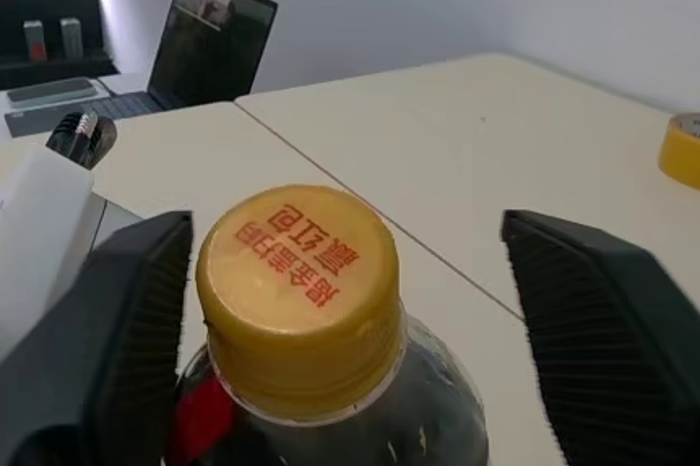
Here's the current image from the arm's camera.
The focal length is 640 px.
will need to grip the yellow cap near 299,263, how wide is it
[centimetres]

approximately 2.5 cm

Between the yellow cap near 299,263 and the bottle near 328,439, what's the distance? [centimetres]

approximately 2.4 cm

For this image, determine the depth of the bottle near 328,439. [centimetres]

approximately 8.5 cm

